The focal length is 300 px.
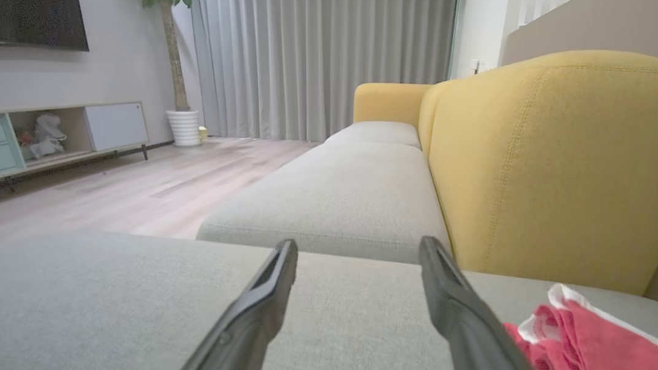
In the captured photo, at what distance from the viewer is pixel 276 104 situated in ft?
13.04

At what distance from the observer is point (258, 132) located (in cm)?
413.9

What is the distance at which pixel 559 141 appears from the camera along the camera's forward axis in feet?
1.36

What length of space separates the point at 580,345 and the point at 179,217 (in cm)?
167.1

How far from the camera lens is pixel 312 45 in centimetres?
370.8

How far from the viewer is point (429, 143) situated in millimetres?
1589

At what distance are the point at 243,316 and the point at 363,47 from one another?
3.88 meters

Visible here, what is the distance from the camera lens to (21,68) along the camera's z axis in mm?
2181

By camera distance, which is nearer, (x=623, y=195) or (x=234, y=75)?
(x=623, y=195)

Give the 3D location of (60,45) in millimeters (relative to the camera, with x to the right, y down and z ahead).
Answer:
(-1931, -1003, 2383)

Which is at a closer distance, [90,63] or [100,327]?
[100,327]

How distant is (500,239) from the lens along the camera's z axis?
481 millimetres

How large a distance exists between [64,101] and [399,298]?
3086 millimetres

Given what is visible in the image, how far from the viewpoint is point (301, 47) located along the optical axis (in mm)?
3741

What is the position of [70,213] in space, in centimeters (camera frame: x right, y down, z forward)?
(-133.3, 15.1, 163.0)

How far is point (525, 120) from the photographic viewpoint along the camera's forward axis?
43.7cm

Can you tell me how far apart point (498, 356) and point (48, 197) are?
249.6 cm

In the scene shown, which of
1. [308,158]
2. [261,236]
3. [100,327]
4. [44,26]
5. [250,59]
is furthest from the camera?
[250,59]

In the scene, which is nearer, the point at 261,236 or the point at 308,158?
the point at 261,236

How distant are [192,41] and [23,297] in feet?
13.76

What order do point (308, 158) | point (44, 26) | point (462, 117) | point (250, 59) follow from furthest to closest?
point (250, 59), point (44, 26), point (308, 158), point (462, 117)

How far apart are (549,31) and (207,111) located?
154.00 inches

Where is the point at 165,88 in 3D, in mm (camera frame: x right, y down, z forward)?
(-1724, -1014, 3489)
